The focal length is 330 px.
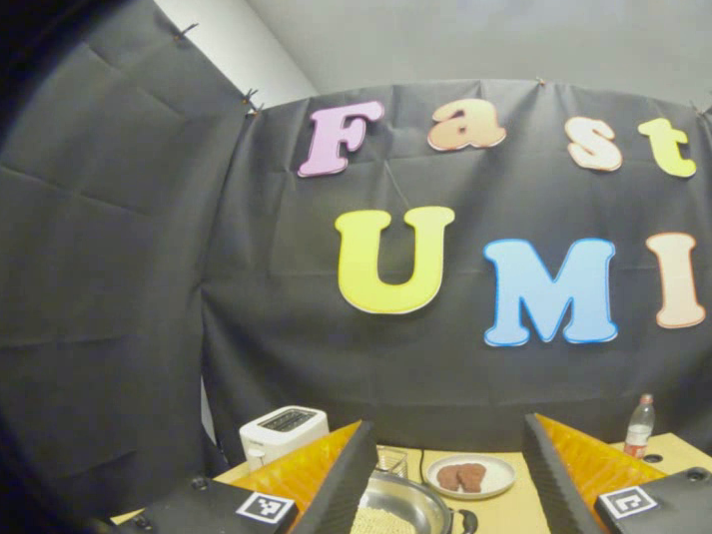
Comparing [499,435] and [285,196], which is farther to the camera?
[285,196]

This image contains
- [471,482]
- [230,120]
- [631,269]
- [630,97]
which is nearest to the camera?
[471,482]

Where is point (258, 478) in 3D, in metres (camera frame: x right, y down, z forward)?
(-0.043, 0.085, 0.090)

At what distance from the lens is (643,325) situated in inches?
23.88

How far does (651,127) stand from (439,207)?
0.963m

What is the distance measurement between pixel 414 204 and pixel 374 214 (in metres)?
0.127

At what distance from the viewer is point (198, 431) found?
87.9cm

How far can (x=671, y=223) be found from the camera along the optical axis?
0.627 metres

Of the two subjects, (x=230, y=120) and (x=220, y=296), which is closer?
(x=220, y=296)

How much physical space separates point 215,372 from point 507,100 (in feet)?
5.078

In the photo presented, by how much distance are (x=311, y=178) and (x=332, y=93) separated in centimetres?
52.9

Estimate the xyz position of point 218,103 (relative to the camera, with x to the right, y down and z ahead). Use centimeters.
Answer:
(-67.2, -80.7, 115.5)

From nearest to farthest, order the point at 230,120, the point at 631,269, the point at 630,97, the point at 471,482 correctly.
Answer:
the point at 471,482, the point at 631,269, the point at 630,97, the point at 230,120

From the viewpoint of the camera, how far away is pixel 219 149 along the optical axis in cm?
119.8

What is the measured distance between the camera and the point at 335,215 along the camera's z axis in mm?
1029

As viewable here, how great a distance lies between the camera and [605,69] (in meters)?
1.430

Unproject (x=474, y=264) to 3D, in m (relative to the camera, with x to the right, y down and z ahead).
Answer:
(0.330, -0.011, 0.848)

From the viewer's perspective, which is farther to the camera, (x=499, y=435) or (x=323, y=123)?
(x=323, y=123)

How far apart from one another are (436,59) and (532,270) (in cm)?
236.9

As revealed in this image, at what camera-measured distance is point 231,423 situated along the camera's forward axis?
99.7cm

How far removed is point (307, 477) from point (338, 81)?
3218 millimetres

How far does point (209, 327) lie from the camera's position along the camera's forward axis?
106.6 centimetres

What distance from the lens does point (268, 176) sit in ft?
3.856
